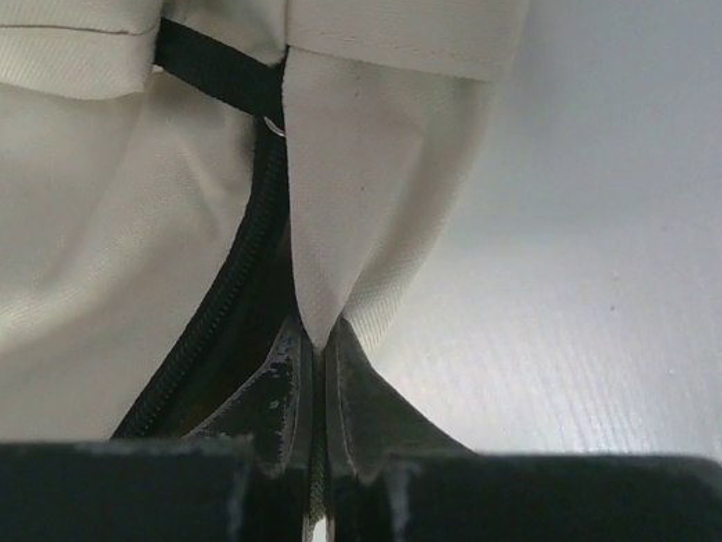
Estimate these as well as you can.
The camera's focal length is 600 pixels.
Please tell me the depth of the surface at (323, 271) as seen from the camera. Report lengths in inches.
approx. 5.3 in
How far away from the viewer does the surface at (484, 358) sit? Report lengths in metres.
approx. 0.169 m
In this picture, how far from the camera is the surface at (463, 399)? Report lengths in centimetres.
approx. 17.5 cm
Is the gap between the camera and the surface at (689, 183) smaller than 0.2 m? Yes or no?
yes
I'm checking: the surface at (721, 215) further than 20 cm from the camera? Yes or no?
no
